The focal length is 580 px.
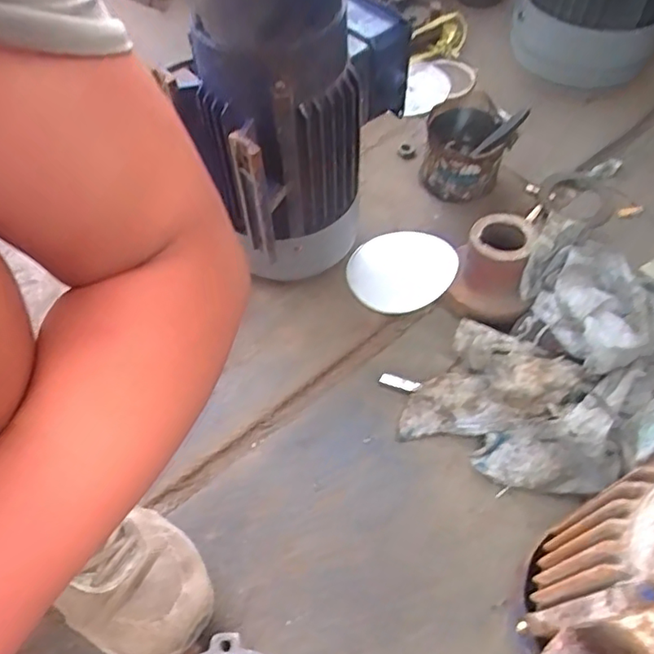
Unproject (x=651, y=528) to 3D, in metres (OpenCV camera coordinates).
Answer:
(0.175, 0.109, 0.307)

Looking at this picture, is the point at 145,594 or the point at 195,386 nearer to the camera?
the point at 195,386

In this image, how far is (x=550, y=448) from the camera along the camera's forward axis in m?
0.59

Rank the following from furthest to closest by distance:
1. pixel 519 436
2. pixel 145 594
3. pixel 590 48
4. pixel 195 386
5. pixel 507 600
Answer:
1. pixel 590 48
2. pixel 519 436
3. pixel 507 600
4. pixel 145 594
5. pixel 195 386

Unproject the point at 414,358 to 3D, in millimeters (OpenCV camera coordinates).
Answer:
(99, 38, 660)

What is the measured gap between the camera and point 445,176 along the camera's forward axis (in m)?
0.76

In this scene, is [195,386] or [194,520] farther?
[194,520]

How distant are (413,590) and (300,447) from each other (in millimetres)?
180

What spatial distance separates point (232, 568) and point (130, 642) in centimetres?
12.1

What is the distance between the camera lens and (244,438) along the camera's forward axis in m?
0.61

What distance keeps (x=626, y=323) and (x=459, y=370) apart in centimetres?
16.8

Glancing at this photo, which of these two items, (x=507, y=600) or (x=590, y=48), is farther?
(x=590, y=48)

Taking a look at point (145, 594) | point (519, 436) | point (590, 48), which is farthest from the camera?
point (590, 48)

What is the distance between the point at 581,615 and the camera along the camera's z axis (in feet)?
1.16

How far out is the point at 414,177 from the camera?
81.7cm

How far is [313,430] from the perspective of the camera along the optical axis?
2.000 feet

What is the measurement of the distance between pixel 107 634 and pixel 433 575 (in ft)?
0.98

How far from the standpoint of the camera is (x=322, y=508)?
57.2 cm

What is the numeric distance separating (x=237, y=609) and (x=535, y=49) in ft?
2.58

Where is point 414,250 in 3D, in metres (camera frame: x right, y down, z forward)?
(0.105, -0.090, 0.716)

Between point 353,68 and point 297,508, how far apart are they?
426 mm

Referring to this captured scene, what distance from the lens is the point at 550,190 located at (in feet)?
2.55

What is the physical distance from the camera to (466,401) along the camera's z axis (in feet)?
2.00
